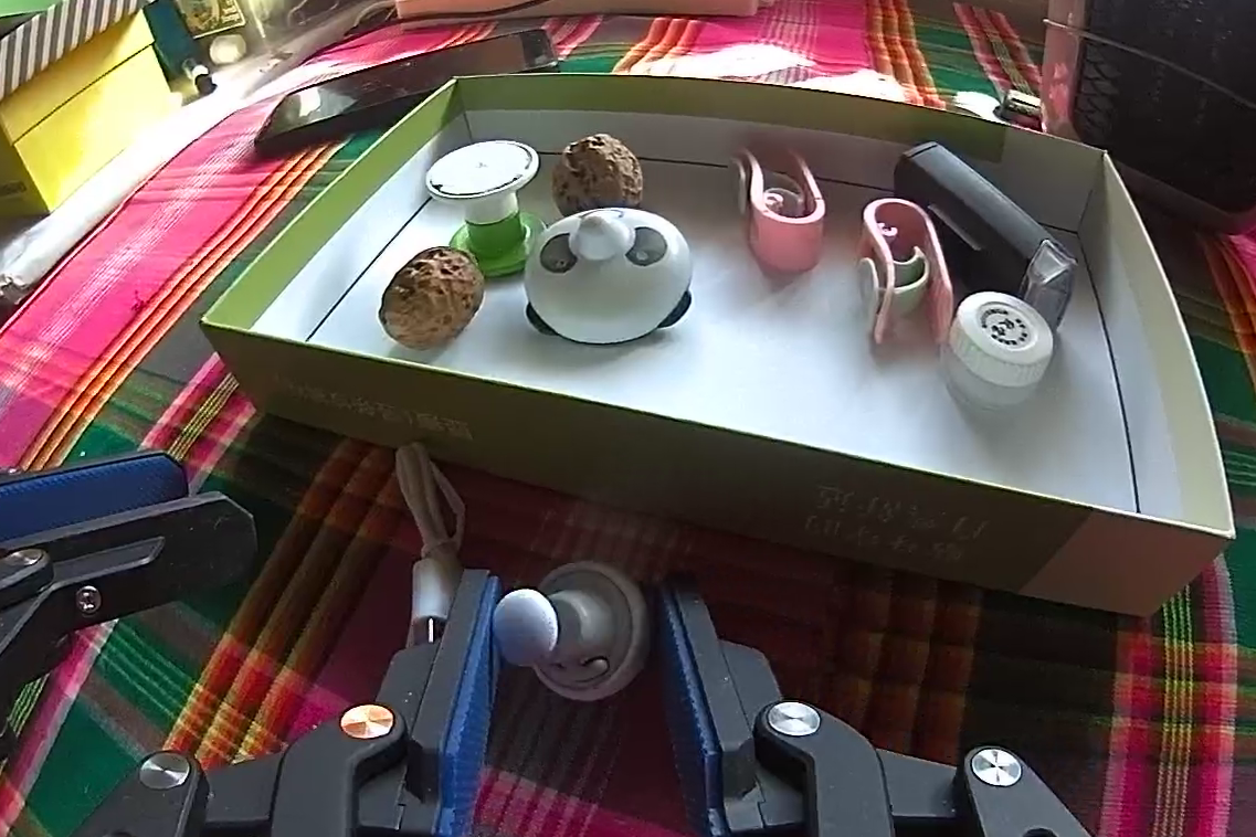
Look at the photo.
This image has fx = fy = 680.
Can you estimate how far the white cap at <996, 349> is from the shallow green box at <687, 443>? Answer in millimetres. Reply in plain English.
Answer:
Somewhere around 83 millimeters.
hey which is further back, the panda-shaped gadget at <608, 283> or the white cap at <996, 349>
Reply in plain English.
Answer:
The panda-shaped gadget is further away.
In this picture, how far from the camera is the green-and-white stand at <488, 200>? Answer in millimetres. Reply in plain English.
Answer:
Estimated at 183 millimeters.
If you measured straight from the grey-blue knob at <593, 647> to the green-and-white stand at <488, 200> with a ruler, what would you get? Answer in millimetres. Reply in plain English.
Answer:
The distance is about 128 millimeters.
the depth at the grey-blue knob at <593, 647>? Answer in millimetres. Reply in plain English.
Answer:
The grey-blue knob at <593, 647> sits about 105 millimeters away.
